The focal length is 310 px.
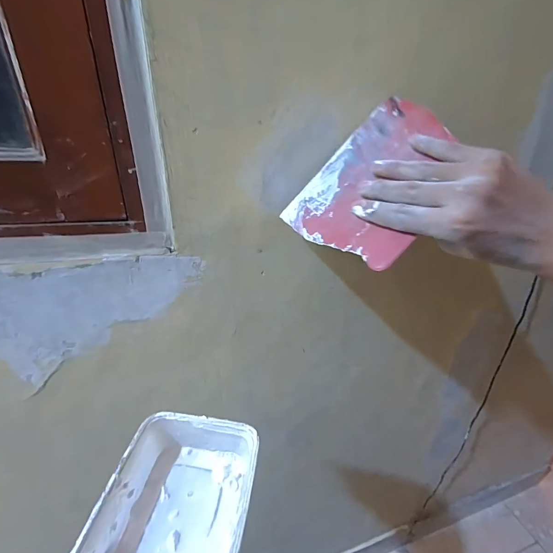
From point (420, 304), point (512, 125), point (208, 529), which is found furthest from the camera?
point (420, 304)

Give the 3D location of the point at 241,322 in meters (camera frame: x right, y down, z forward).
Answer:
(-0.042, 0.060, 0.407)

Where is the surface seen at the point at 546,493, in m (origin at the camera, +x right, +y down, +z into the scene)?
(0.943, 0.755, 0.991)

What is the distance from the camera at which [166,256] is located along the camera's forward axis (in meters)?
0.344

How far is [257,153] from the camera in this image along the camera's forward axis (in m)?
0.323

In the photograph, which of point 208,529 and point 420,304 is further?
point 420,304

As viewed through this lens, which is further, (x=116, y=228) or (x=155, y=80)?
(x=116, y=228)

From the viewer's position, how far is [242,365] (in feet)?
1.410

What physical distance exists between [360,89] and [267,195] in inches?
5.74

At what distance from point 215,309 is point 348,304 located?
0.187 m

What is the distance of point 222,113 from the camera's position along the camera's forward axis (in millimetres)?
302

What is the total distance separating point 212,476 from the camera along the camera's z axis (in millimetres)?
319

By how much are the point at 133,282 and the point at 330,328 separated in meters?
0.265

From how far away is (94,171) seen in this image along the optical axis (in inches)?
11.73

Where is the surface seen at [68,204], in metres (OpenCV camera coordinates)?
(-0.185, -0.064, 0.302)

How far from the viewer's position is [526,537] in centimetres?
87.8

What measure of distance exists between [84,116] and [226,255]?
0.568 ft

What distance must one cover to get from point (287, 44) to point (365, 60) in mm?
83

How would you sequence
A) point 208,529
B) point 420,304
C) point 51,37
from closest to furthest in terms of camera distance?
point 51,37, point 208,529, point 420,304

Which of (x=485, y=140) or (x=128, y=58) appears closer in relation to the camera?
(x=128, y=58)

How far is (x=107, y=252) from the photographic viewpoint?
0.330m

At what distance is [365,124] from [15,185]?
0.328 metres

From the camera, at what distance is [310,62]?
30.3 centimetres
